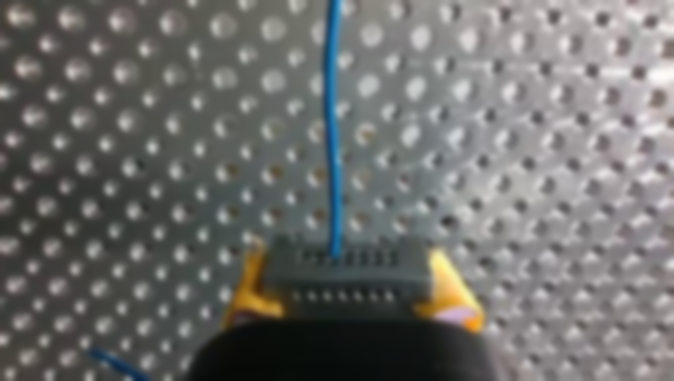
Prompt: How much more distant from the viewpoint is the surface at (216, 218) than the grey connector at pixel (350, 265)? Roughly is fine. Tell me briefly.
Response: 93 millimetres, approximately.

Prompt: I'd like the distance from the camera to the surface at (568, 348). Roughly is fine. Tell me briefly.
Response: Roughly 240 millimetres from the viewpoint.

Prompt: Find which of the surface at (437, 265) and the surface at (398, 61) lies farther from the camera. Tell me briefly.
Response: the surface at (398, 61)

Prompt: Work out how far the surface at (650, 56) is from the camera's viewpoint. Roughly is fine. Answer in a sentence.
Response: I'd estimate 197 millimetres.

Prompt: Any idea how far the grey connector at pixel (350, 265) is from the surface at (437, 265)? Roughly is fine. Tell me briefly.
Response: 26 millimetres

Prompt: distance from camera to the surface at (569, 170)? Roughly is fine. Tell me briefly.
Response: Estimated at 212 millimetres.

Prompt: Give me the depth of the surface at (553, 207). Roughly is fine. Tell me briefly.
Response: 217 millimetres from the camera.

